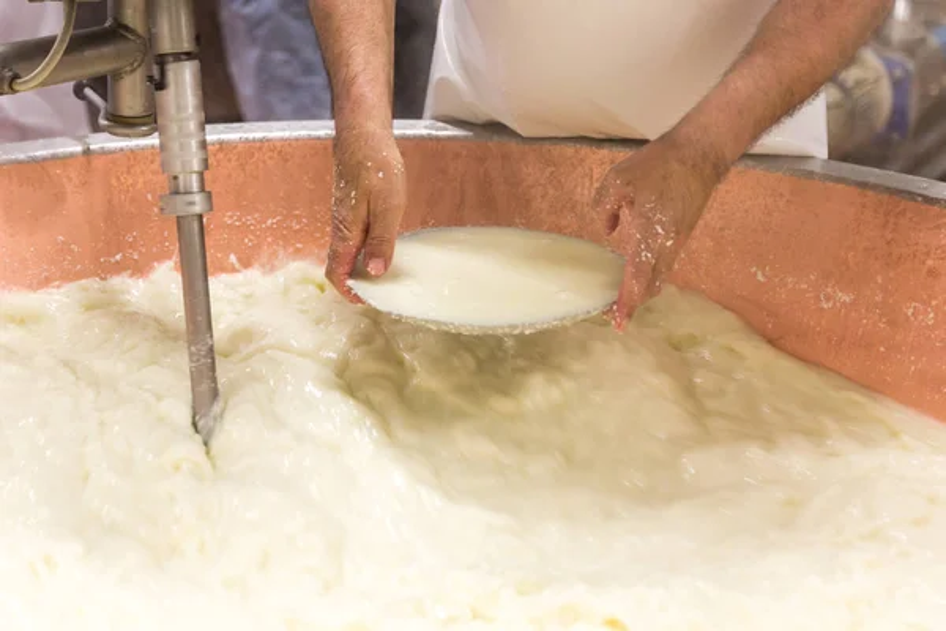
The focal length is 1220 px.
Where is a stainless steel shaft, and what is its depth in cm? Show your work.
Pixel: (199, 325)
Opposite edges: (189, 216), (207, 442)
Span in pixels = sqrt((207 - 189)^2 + (442 - 216)^2) = 227 px
True span ≈ 22.0 cm
Distance from the camera = focal length * true span / span in pixels = 1220 * 22.0 / 227 = 118.2 cm
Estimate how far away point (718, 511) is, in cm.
119.1
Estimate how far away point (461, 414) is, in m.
1.307
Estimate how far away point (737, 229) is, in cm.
145.4
